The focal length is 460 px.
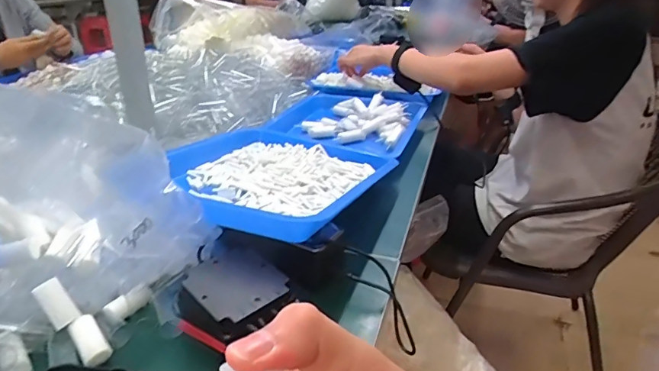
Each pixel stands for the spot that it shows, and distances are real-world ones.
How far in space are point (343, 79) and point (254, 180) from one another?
1.867 feet

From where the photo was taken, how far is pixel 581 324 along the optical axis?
1.479 metres

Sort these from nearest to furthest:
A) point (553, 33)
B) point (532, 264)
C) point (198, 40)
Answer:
point (553, 33) < point (532, 264) < point (198, 40)

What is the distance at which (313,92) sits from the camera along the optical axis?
3.460 ft

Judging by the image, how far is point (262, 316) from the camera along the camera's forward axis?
14.80 inches

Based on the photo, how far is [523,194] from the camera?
3.388 feet

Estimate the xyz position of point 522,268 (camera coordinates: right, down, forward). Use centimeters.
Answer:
(45.0, 19.3, 108.8)

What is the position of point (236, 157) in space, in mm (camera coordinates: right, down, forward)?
(-133, -40, 660)

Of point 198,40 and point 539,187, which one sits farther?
point 198,40

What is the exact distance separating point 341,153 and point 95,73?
0.734 meters

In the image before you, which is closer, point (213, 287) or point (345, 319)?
point (213, 287)

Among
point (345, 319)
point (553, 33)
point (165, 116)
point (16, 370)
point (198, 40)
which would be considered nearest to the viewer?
point (16, 370)

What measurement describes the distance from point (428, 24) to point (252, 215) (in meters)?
1.642

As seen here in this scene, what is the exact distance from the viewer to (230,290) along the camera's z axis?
0.389 meters

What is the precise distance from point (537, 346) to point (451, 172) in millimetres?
615

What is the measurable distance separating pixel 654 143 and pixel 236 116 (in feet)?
3.144

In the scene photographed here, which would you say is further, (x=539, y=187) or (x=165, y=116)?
(x=539, y=187)

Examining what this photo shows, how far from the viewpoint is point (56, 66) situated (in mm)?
1127

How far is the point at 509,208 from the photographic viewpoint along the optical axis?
3.431ft

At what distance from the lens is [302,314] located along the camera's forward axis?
0.504 ft

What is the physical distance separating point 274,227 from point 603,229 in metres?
0.867

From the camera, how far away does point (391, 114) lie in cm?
89.3

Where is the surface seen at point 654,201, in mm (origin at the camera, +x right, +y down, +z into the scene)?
(671, 33, 964)
